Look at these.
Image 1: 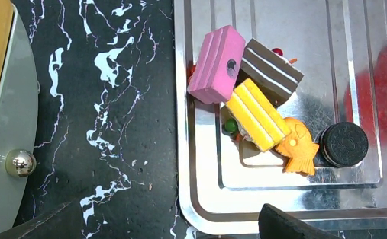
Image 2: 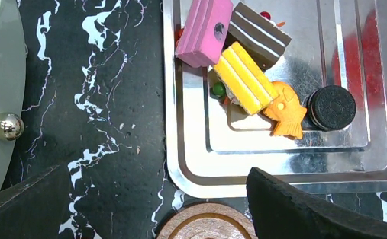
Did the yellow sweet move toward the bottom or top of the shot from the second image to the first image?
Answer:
Bottom.
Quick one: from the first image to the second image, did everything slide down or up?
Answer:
Up.
